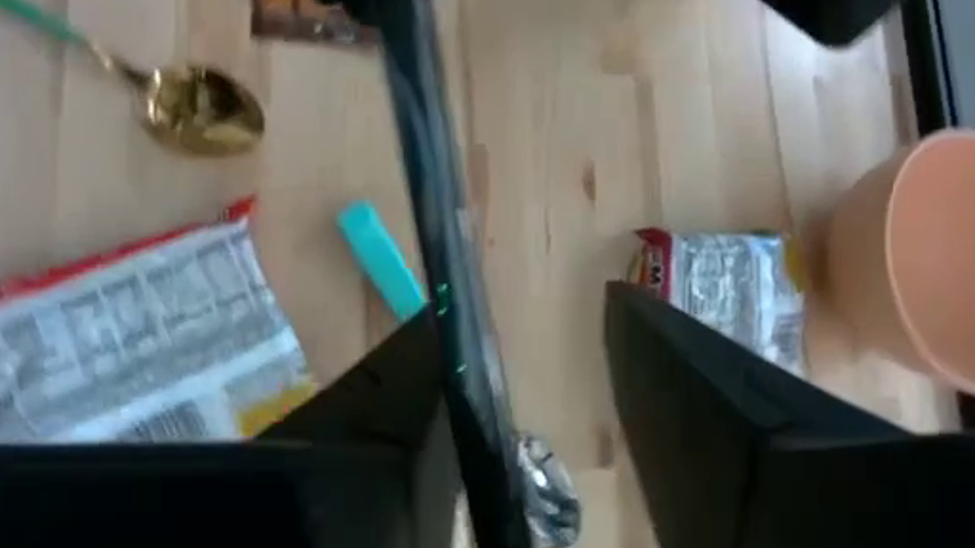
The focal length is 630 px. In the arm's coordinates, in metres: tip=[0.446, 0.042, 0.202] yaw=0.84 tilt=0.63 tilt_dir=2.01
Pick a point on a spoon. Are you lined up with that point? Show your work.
Spoon: at (198, 111)
Spot straight below the gripper: (396, 335)
Offset right in the image ≈ -0.093 m
Offset up in the image ≈ 0.094 m
Image right, in the arm's axes = (cos(yaw), sin(yaw)) = (cos(0.84), sin(0.84)) = (0.667, 0.745)
Image up, in the arm's axes = (-sin(yaw), cos(yaw)) = (-0.745, 0.667)
Move = offset right · image right + offset up · image up = -0.093 · (0.667, 0.745) + 0.094 · (-0.745, 0.667) = (-0.132, -0.007) m
Goal = tip + move = (0.446, 0.042) + (-0.132, -0.007) = (0.314, 0.035) m
Distance to move = √((-0.132)² + (-0.007)²) = 0.132 m
Lined up (within 0.02 m)? 0.132 ≥ 0.02, so no
